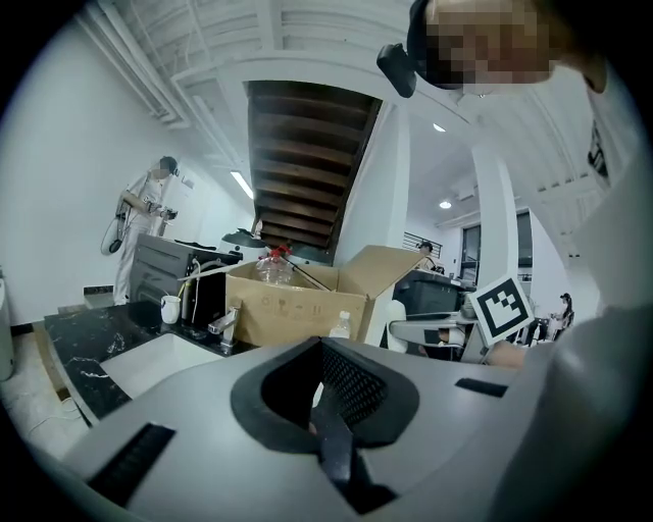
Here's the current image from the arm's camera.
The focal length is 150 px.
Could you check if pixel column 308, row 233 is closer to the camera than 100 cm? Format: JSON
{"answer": false}
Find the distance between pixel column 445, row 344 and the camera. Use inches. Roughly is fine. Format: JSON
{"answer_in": 6}
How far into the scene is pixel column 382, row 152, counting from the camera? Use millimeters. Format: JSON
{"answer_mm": 1201}
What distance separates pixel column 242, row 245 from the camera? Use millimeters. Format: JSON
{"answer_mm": 1514}
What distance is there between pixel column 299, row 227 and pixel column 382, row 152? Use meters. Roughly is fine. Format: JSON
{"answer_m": 1.67}
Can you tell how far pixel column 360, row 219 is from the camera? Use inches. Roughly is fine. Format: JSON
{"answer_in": 60}
